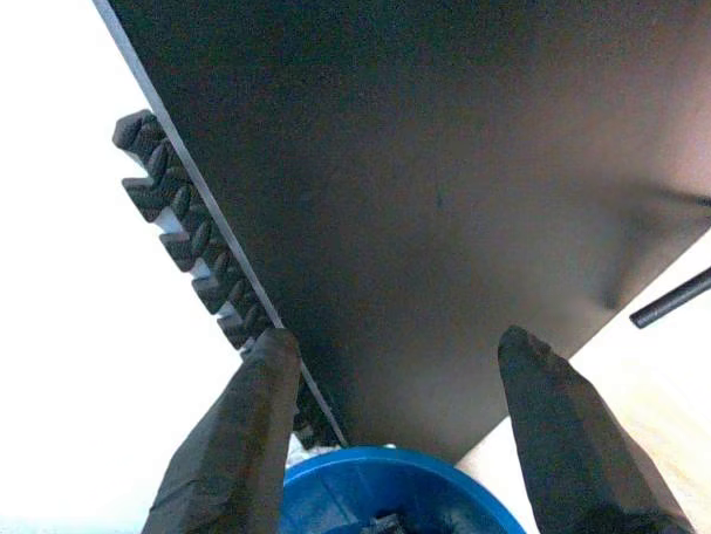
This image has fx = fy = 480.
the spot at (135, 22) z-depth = 7.4 inches.
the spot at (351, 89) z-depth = 10.2 inches.
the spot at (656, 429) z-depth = 26.0 inches.
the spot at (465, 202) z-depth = 14.5 inches.
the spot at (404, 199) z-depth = 12.9 inches.
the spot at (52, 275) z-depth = 13.9 inches.
